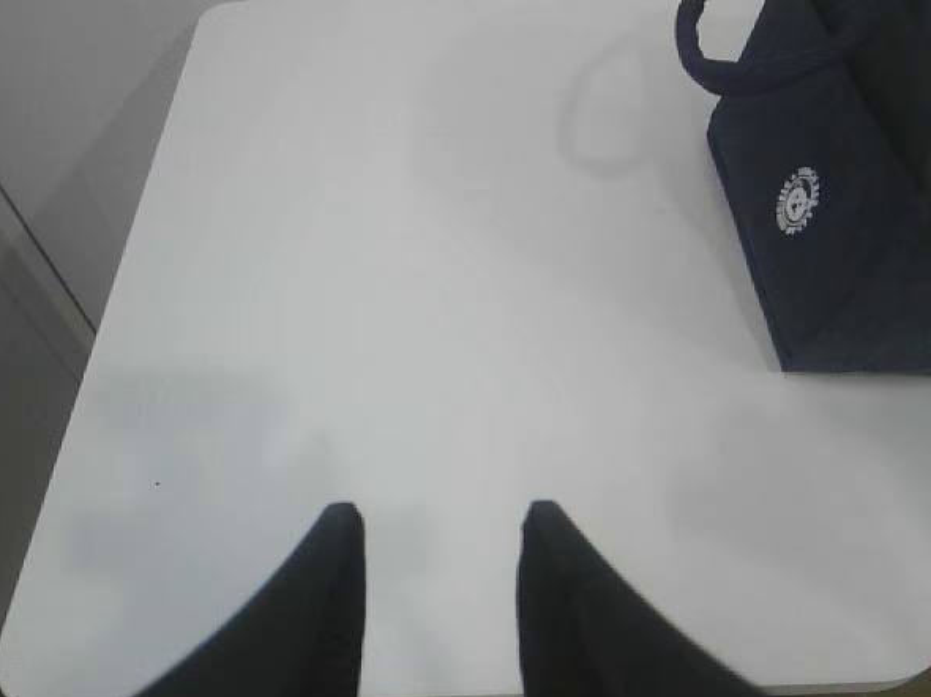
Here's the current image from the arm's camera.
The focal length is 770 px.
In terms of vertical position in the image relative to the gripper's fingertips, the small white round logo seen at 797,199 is further up.
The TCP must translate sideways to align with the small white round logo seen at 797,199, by 164 millimeters to the right.
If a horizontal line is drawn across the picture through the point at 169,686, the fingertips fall above it.
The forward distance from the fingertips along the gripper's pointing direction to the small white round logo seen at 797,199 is 257 millimeters.
